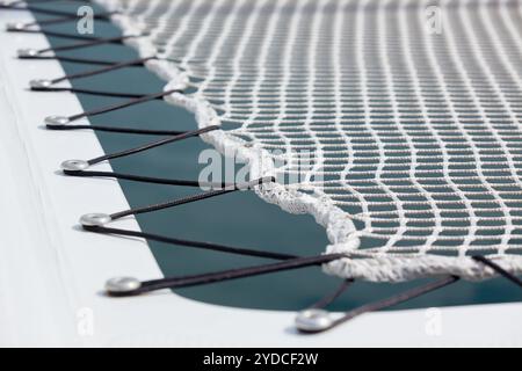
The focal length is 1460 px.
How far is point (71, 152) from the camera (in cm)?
141.4
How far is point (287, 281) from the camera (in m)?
1.19
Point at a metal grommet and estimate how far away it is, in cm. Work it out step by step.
Pixel: (122, 285)
Edge pixels: (106, 286), (140, 283)
Apparent size = √((140 − 106)² + (286 − 283)²) = 34 px
Physical size ≈ 2.6 cm
Distance from the camera = focal length × physical size ÷ apparent size = 1460 × 2.6 ÷ 34 = 111.6 cm
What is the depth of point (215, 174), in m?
1.39
